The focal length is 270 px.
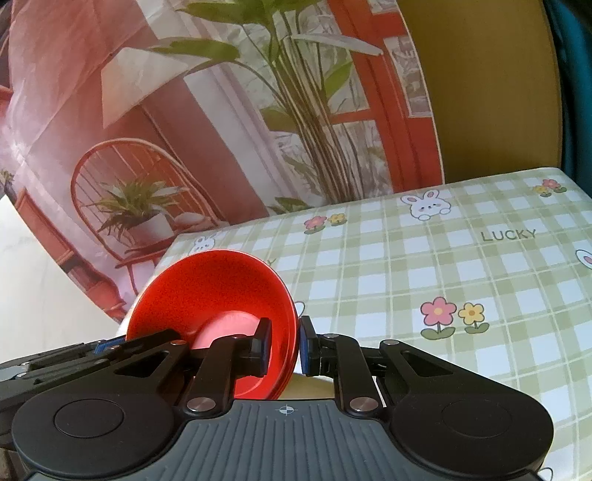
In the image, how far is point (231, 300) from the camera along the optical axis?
18.6 centimetres

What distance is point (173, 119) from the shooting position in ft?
1.556

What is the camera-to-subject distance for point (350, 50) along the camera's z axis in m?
0.349

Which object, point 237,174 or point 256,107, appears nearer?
point 256,107

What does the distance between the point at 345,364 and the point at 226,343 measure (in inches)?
1.59

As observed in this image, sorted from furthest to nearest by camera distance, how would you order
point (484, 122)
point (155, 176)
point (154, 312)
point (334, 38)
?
point (155, 176)
point (484, 122)
point (334, 38)
point (154, 312)

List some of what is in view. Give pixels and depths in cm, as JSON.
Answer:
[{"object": "tablecloth", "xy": [443, 259], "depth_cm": 32.4}]

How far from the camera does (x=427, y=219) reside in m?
0.393

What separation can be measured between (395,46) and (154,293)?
18.85 inches

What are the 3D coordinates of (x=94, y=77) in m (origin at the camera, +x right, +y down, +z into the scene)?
(-0.397, -0.381, 0.389)

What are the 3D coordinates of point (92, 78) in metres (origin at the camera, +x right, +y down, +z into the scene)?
(-0.403, -0.381, 0.390)

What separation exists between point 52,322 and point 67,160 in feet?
2.537

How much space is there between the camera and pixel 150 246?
772 millimetres

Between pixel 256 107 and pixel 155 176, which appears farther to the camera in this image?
pixel 155 176

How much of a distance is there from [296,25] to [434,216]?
14.99 inches

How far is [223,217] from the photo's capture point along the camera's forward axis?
2.230 feet

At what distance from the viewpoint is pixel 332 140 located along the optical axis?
0.482 meters

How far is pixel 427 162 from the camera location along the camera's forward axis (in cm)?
45.5
